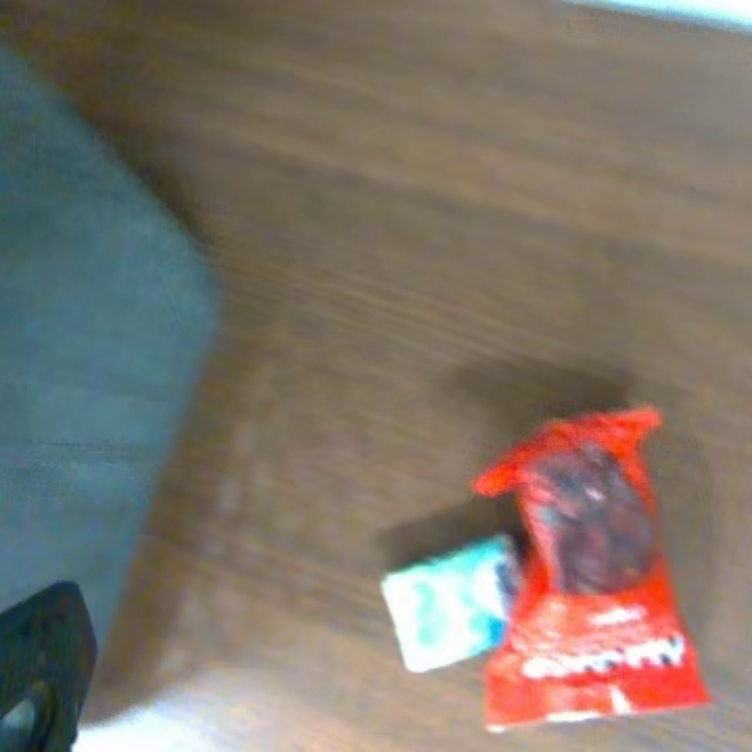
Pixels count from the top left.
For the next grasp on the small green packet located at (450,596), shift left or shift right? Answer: right
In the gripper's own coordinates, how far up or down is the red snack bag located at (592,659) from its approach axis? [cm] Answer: down 20.2 cm
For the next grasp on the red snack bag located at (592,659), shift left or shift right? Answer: right
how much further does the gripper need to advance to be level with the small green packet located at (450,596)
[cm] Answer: ~20.8 cm
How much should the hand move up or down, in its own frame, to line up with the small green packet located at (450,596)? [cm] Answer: down 19.7 cm
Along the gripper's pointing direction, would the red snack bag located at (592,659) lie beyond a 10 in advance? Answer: no
